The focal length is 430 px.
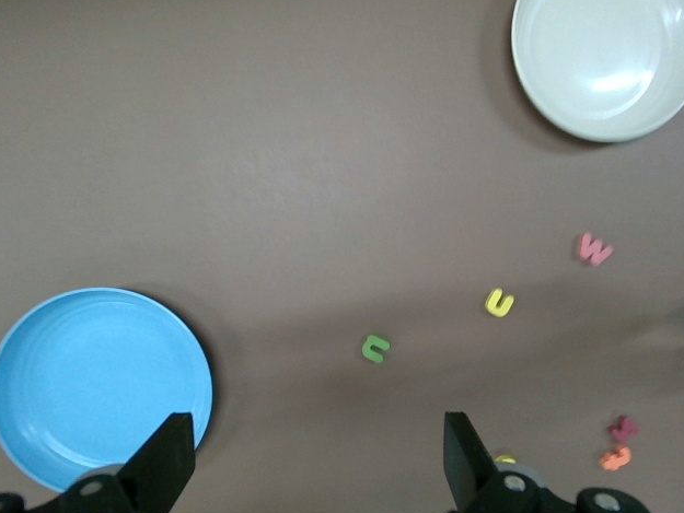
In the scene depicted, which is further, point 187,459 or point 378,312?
point 378,312

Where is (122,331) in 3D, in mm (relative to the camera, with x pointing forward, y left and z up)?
(406, 211, -73)

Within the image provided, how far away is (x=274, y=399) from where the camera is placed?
42.1 centimetres

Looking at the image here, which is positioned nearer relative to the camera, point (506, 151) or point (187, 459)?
point (187, 459)

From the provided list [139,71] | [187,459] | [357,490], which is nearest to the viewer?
[187,459]

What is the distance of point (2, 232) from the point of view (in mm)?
401

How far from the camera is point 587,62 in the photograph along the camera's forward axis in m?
0.42

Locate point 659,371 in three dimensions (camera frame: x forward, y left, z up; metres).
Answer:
(0.445, -0.340, -0.123)

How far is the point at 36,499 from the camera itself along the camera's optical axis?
412mm

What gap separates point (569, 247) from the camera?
43.3 centimetres

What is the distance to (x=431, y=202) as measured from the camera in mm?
423

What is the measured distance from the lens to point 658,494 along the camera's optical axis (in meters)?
0.45

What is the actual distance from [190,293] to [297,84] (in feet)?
0.75

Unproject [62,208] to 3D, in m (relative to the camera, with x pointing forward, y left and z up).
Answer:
(0.403, 0.265, 0.046)

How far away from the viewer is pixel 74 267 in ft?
1.33

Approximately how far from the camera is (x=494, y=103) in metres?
0.42

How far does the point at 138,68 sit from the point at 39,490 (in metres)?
0.42

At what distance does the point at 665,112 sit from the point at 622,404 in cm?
30.4

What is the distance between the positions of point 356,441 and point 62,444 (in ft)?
0.93

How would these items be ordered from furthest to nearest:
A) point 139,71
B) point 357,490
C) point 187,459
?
point 357,490 > point 139,71 > point 187,459

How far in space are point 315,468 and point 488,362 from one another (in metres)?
0.21

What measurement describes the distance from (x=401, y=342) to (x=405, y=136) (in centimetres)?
20.6
